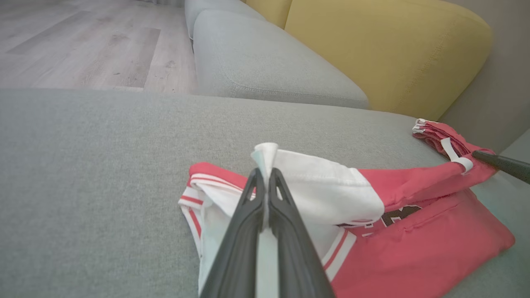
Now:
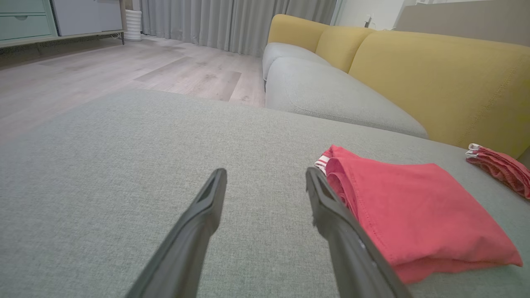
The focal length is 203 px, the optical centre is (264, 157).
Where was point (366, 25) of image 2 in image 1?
out of view
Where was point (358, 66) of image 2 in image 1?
[294, 20]
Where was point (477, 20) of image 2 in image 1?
out of view
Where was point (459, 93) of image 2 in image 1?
[397, 55]
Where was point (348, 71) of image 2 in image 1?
[284, 26]
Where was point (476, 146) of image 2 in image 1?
[422, 121]
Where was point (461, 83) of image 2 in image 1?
[399, 44]
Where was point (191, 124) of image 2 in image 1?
[72, 161]
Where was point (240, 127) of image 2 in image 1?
[157, 148]
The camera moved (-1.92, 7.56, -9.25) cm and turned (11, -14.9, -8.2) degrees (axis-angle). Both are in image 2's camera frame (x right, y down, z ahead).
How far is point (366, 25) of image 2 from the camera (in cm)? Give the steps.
Match in image 1: out of view, so can't triangulate
Estimated depth ~ 201.9 cm
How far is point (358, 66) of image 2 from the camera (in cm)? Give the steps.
Match in image 1: (294, 20)
Lens distortion: small
Without the rotation = (294, 20) rotated by (-11, 14.9, 8.2) degrees = (362, 71)
Disparity in y = 71 - 66 = 5 px, too small to triangulate
Estimated depth ~ 144.3 cm
